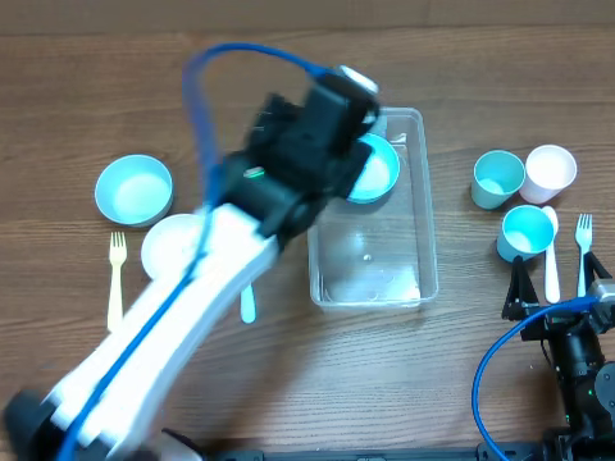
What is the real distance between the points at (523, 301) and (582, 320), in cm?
7.3
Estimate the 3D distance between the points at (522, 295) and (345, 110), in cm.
33.9
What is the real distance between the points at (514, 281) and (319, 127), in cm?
37.0
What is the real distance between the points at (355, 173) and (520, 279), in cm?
24.2
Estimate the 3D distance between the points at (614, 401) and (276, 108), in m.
0.463
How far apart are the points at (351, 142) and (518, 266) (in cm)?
31.5
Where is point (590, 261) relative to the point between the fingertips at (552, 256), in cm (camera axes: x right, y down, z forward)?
4.8, 0.7, 0.0
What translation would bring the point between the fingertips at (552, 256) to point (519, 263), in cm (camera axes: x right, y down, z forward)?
-4.9, 0.7, -2.2
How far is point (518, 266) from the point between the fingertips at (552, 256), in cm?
5.8
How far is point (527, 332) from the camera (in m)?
0.719
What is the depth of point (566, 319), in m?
0.684
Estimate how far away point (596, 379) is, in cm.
59.6
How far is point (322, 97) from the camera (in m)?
0.492
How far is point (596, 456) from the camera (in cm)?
63.6
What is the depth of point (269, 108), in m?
0.634
